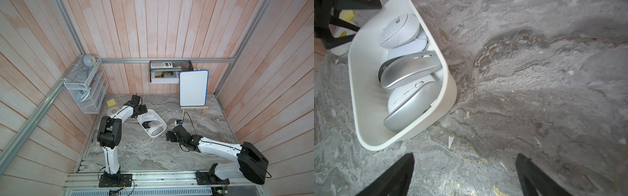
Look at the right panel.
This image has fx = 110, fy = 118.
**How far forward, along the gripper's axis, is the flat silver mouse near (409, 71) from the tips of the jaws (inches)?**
Looks like 4.0 in.

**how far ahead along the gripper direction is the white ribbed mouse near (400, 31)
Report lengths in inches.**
The white ribbed mouse near (400, 31): 6.3 in.

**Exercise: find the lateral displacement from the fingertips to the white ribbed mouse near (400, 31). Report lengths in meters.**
Looks like 0.116 m left.

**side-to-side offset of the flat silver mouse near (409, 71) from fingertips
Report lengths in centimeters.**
Estimate: 8.5 cm left.

